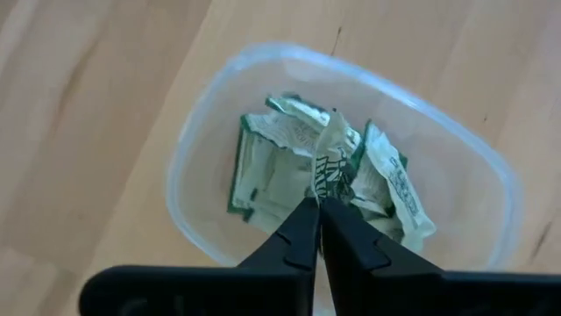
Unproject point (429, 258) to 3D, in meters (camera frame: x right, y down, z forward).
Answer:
(0.087, 0.058, 0.167)

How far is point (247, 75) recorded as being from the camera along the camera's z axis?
0.530 feet

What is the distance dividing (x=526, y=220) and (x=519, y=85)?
0.08 metres

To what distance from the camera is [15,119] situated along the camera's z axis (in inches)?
5.85

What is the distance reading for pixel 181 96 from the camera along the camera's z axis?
157 millimetres

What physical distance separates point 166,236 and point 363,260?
12.5cm

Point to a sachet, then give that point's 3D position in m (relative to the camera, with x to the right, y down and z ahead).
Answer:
[331,167], at (0.023, 0.003, 0.133)

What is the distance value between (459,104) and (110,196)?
0.21m

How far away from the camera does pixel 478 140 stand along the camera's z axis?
0.566 ft

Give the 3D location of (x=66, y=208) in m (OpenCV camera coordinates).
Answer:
(-0.115, 0.025, 0.149)

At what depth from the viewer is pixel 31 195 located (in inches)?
5.82

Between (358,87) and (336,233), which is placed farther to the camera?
(358,87)

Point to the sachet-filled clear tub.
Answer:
(210, 123)

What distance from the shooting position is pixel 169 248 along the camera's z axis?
6.06 inches

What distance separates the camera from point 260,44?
0.534ft

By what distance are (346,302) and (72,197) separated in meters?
0.15

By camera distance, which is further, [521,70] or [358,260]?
[521,70]

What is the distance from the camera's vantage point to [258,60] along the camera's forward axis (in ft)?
0.53

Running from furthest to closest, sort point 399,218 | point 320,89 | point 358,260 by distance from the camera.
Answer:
1. point 320,89
2. point 399,218
3. point 358,260
